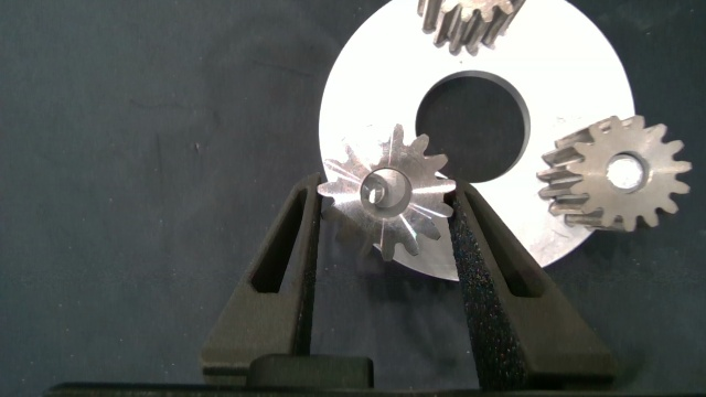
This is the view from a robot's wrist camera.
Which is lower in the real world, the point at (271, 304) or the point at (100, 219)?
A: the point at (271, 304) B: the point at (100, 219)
B
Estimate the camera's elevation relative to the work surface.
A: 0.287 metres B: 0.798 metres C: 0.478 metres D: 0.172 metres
D
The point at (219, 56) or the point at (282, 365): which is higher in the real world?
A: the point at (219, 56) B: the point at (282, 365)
B
